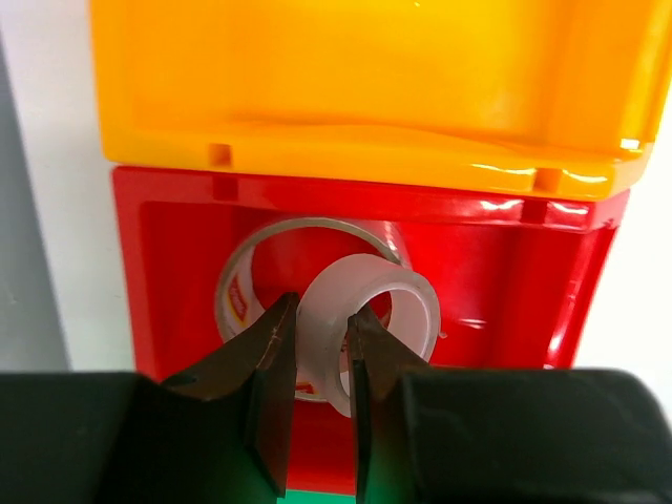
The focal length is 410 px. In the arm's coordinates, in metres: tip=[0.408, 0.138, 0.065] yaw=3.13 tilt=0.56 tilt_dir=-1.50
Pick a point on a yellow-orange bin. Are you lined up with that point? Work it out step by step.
Yellow-orange bin: pixel (515, 97)
Where the gripper would land: (322, 302)
Offset right in the image ~ 0.078 m
Offset up in the image ~ 0.072 m
Image right, in the arm's axes = (cos(yaw), sin(yaw)) = (cos(3.13), sin(3.13)) = (-1.000, 0.012)
Image up, in the arm's axes = (-sin(yaw), cos(yaw)) = (-0.012, -1.000)
Move = offset right * image right + offset up * image up = 0.078 * (-1.000, 0.012) + 0.072 * (-0.012, -1.000) = (-0.079, -0.071) m
New position = tip + move = (0.408, 0.138) + (-0.079, -0.071) = (0.329, 0.067) m
Length of the move = sqrt((-0.079)**2 + (-0.071)**2) = 0.106 m
Lined up (within 0.02 m)? 0.106 >= 0.02, so no
